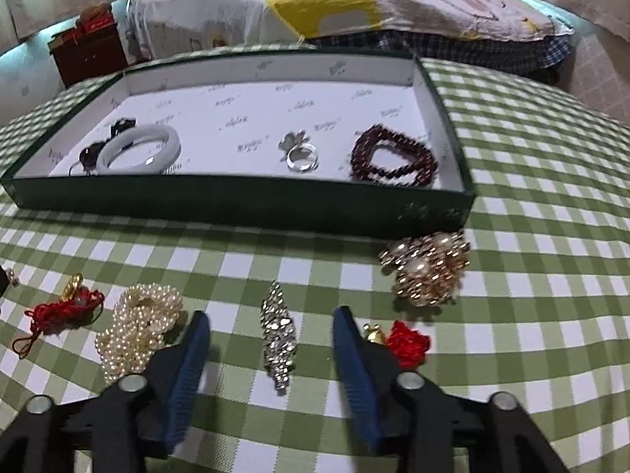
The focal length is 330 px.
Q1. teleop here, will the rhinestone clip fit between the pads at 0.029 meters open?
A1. yes

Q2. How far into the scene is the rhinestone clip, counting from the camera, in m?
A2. roughly 0.125 meters

